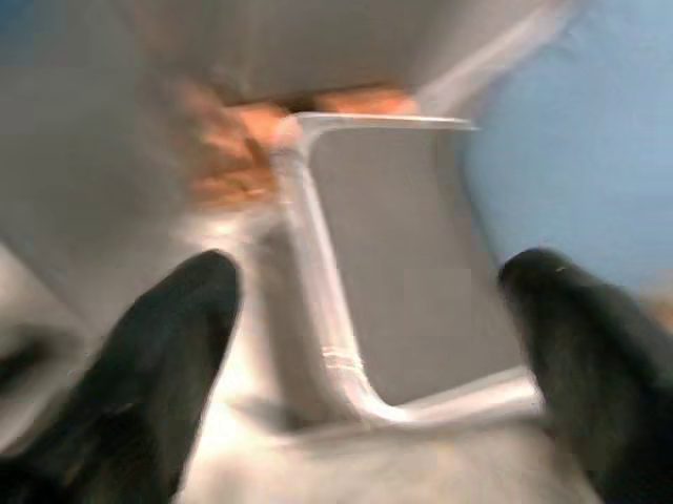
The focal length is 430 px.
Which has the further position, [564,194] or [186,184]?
[186,184]

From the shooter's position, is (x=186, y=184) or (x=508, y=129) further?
(x=186, y=184)

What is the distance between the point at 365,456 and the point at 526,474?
13.54 inches

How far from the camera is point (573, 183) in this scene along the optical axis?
0.396 m

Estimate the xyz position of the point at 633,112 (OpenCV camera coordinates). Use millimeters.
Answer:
(252, -116, 358)

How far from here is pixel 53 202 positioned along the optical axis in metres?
0.837

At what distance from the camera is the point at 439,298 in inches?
17.84

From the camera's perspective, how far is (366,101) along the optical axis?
842 mm

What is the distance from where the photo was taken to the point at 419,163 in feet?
1.707

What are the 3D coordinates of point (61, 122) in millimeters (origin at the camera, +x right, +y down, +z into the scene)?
(-573, -261, 866)

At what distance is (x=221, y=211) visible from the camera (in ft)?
2.884

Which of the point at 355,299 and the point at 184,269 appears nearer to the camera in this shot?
the point at 184,269

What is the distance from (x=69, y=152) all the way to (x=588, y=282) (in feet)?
3.284

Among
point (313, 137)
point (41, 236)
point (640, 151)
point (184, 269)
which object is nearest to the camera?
point (184, 269)

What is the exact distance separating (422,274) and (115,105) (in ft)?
2.612

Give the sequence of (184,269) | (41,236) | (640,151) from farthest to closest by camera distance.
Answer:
1. (41,236)
2. (640,151)
3. (184,269)

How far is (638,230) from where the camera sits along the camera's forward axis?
35.6 centimetres

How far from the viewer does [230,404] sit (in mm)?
723

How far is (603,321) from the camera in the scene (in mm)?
68

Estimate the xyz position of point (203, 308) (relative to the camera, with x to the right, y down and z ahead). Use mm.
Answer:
(-25, 11, 79)

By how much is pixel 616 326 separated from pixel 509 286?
0.105 ft

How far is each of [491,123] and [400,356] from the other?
0.277 m

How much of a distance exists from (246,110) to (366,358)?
0.548 metres
